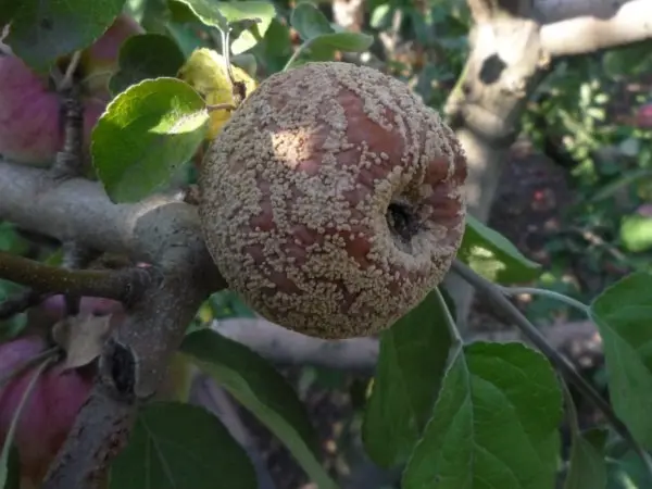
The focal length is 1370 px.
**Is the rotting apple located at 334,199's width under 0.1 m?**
yes

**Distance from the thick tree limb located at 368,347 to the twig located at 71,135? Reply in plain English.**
They're about 0.25 m apart.

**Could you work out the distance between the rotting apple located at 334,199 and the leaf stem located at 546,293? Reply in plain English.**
About 0.11 m, straight-line.

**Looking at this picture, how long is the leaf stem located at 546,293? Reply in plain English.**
Around 0.03 m long.

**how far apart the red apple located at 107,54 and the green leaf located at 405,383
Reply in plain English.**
About 0.13 m, straight-line.

